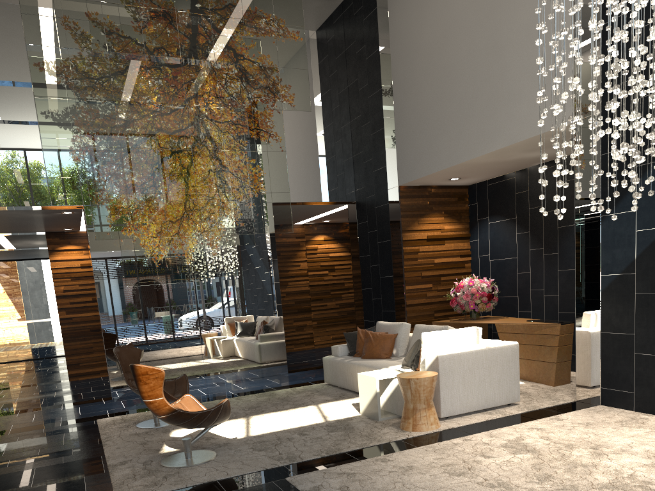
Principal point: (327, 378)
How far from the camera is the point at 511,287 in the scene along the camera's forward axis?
825 centimetres

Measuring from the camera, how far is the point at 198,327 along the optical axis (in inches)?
340

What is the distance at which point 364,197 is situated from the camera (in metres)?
9.22

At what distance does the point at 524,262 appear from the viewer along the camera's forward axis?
7.94 metres

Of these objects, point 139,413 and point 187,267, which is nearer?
point 139,413

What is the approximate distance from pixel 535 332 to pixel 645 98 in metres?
2.82

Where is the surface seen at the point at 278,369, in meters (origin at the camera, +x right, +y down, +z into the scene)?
(-0.82, -0.14, 9.27)

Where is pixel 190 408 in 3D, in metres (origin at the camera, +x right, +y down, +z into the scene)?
(-1.27, 0.28, 5.09)

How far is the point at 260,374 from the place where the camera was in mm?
9135

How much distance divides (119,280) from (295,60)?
4042 millimetres

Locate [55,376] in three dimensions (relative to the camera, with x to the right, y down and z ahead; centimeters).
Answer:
(-570, -4, 1159)

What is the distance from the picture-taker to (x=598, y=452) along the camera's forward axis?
419 cm

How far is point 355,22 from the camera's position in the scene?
343 inches

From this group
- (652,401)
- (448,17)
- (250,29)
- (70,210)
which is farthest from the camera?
(70,210)

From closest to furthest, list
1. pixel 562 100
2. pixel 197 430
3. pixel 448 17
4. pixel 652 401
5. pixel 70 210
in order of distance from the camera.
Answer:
1. pixel 562 100
2. pixel 652 401
3. pixel 197 430
4. pixel 448 17
5. pixel 70 210

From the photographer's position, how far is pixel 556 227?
24.1 feet

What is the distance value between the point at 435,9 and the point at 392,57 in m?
1.06

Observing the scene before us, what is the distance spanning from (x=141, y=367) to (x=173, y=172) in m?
3.97

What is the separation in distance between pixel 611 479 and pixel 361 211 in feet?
22.4

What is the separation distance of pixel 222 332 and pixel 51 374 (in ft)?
17.8

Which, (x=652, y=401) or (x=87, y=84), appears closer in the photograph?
(x=652, y=401)

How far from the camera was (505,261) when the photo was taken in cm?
828

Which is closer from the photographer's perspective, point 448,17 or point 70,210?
point 448,17
